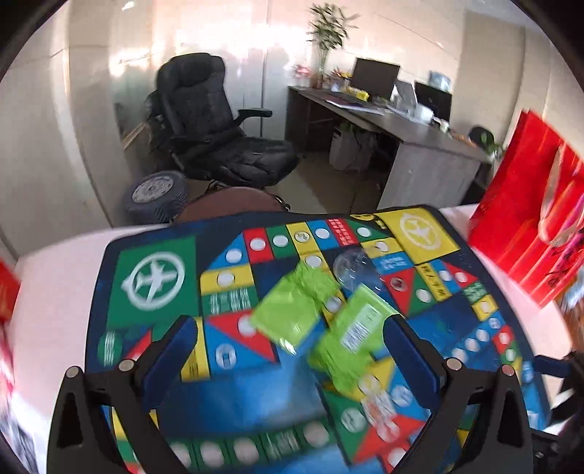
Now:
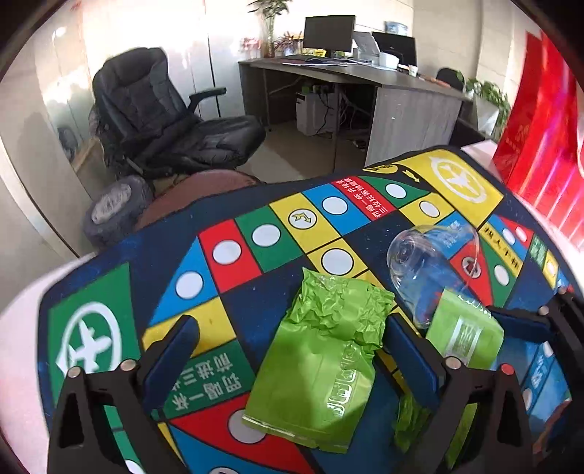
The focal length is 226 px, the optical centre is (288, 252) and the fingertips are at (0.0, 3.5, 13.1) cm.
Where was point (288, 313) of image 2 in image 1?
[285, 276]
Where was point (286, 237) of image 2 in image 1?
[291, 244]
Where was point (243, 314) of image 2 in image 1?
[261, 274]
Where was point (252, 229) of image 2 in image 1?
[273, 235]
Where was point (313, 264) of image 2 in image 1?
[301, 260]
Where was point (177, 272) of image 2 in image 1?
[228, 248]
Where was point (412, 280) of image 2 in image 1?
[352, 280]
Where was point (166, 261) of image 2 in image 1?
[221, 240]
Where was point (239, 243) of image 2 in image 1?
[265, 241]
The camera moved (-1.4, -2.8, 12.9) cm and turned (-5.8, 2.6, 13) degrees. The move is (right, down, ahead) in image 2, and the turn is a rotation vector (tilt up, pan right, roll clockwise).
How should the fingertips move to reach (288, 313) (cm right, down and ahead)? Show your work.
In image 1: (285, 276)
Lens distortion: small
Corrected for the turn = (285, 276) rotated by (5.8, -2.6, -13) degrees = (278, 254)
Disparity in y = 254 − 313 = -59 px
Pixels from centre = 254 − 252 = 2 px
Depth = (focal length × move down − pixels from centre × move ahead) ÷ disparity = (226 × (-2.8) − 2 × 12.9) ÷ (-59) = (-632.8 − 25.8) ÷ (-59) = -658.6 ÷ (-59) = 11.2 cm
Right of the camera = (x − centre x) × depth ÷ focal length = (288 − 288) × 11.2 ÷ 226 = 0.0 cm
Down from the camera = (y − centre y) × depth ÷ focal length = (313 − 252) × 11.2 ÷ 226 = 3.0 cm
From the fingertips = (right, down, depth) − fingertips = (0.0, 3.0, 11.2) − (0.0, 3.5, 13.1) = (0.0, -0.5, -1.9) cm
Would the fingertips close on that exact spot? yes
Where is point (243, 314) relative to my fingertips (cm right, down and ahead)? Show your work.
In image 1: (261, 274)
Lens distortion: small
Corrected for the turn = (261, 274) rotated by (5.8, -2.6, -13) degrees = (254, 258)
Disparity in y = 258 − 314 = -56 px
Pixels from centre = 258 − 252 = 6 px
Depth = (focal length × move down − pixels from centre × move ahead) ÷ disparity = (226 × (-2.8) − 6 × 12.9) ÷ (-56) = (-632.8 − 77.4) ÷ (-56) = -710.2 ÷ (-56) = 12.7 cm
Right of the camera = (x − centre x) × depth ÷ focal length = (243 − 288) × 12.7 ÷ 226 = -2.5 cm
Down from the camera = (y − centre y) × depth ÷ focal length = (314 − 252) × 12.7 ÷ 226 = 3.5 cm
From the fingertips = (right, down, depth) − fingertips = (-2.5, 3.5, 12.7) − (0.0, 3.5, 13.1) = (-2.5, 0.0, -0.4) cm
Would the fingertips close on that exact spot? maybe
